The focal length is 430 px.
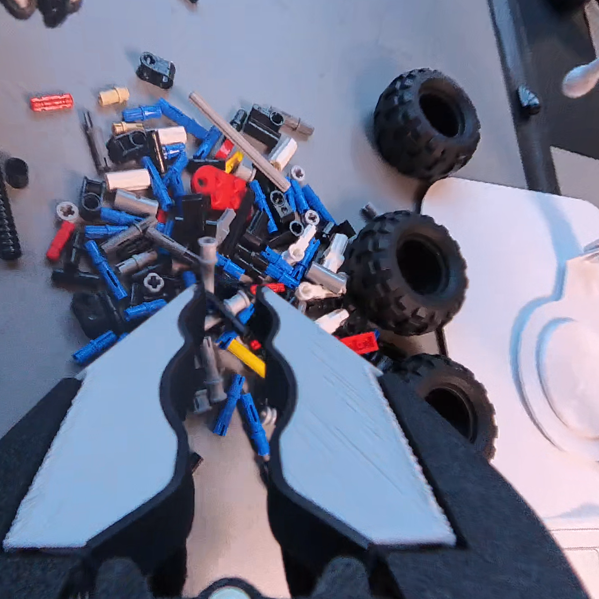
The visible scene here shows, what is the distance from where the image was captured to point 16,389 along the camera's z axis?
0.125m

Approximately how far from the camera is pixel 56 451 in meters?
0.069

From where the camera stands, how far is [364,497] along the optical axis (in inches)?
2.75

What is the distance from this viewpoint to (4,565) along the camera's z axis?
0.169ft

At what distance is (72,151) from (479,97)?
0.252 m

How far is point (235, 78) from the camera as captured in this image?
0.688 feet

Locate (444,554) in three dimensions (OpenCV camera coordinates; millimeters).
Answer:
(20, 37, 63)

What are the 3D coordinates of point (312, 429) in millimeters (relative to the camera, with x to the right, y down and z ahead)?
(1, 25, 82)

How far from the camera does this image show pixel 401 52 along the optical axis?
0.908 ft

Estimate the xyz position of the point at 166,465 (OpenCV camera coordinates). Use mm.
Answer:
(-24, 29, 70)

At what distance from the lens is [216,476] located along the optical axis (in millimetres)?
150

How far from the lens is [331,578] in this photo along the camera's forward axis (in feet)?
0.186

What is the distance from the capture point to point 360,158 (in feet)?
0.773
